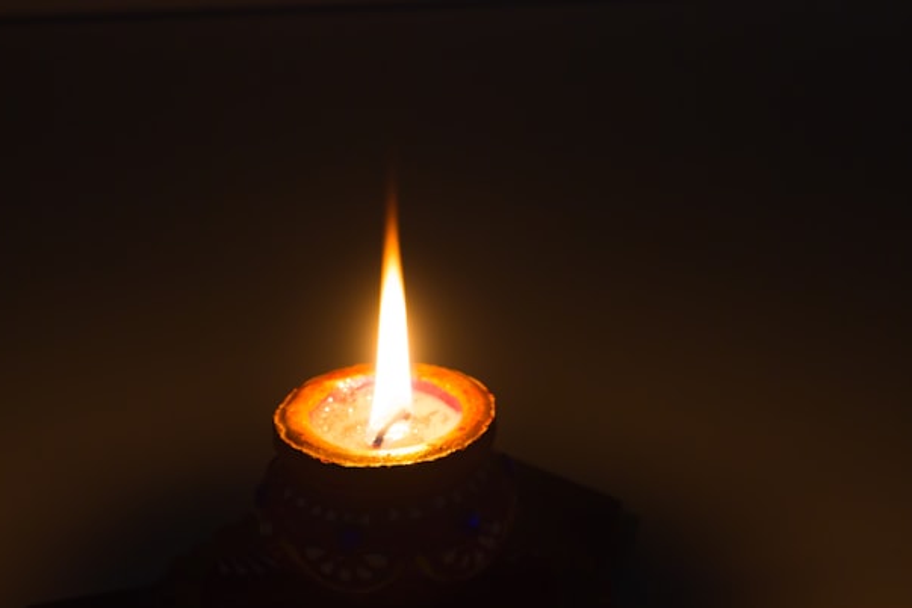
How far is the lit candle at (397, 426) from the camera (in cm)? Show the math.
Edges: (390, 200), (390, 604)
True size ≈ 9.2 cm
Size in the image = 604 - 200 = 404 px
Focal length ≈ 2690 px
Depth = focal length × true size / size in the image = 2690 × 9.2 / 404 = 61.3 cm
